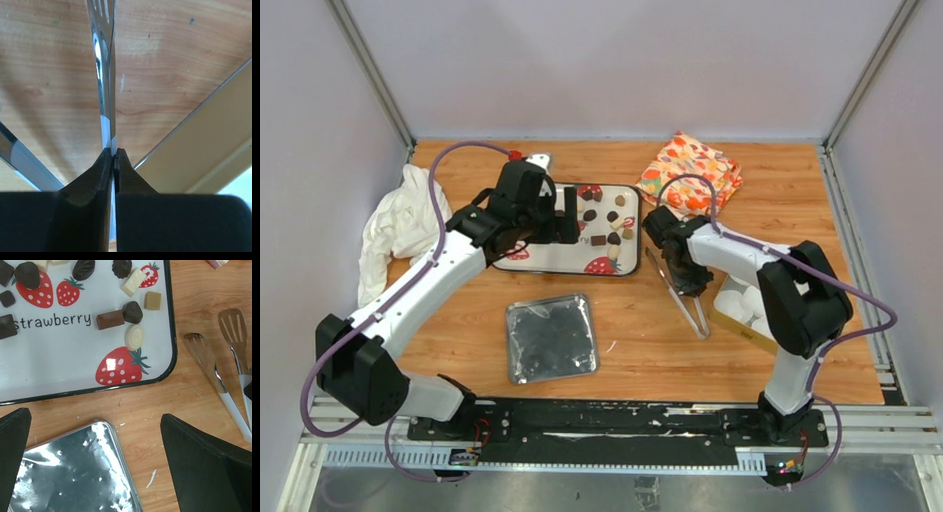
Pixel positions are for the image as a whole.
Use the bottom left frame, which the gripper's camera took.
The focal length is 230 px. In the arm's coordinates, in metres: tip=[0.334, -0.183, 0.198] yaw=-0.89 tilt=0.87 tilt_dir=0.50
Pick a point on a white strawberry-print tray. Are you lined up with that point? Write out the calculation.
White strawberry-print tray: at (43, 370)
Going straight down, the gripper lands at: (69, 398)
Gap right in the picture ≈ -0.037 m
Gap up in the picture ≈ 0.039 m
Picture right, in the arm's axes = (cos(yaw), sin(yaw)) = (cos(-0.89), sin(-0.89)) = (0.629, -0.777)
Picture up, in the arm's axes = (-sin(yaw), cos(yaw)) = (0.777, 0.629)
Move = gap right * picture right + gap up * picture up = -0.037 * (0.629, -0.777) + 0.039 * (0.777, 0.629) = (0.007, 0.053) m
New position = tip + move = (0.334, -0.183) + (0.007, 0.053) = (0.341, -0.130) m
Distance to move = sqrt(0.007^2 + 0.053^2) = 0.053 m
Lined up (within 0.02 m)? 0.053 >= 0.02, so no
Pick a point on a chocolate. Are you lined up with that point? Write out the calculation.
Chocolate: at (27, 275)
Going straight down, the gripper lands at: (69, 398)
Gap right in the picture ≈ -0.059 m
Gap up in the picture ≈ 0.159 m
Picture right, in the arm's axes = (cos(yaw), sin(yaw)) = (cos(-0.89), sin(-0.89)) = (0.629, -0.777)
Picture up, in the arm's axes = (-sin(yaw), cos(yaw)) = (0.777, 0.629)
Move = gap right * picture right + gap up * picture up = -0.059 * (0.629, -0.777) + 0.159 * (0.777, 0.629) = (0.086, 0.146) m
New position = tip + move = (0.334, -0.183) + (0.086, 0.146) = (0.420, -0.037) m
Distance to move = sqrt(0.086^2 + 0.146^2) = 0.169 m
Lined up (within 0.02 m)? 0.169 >= 0.02, so no
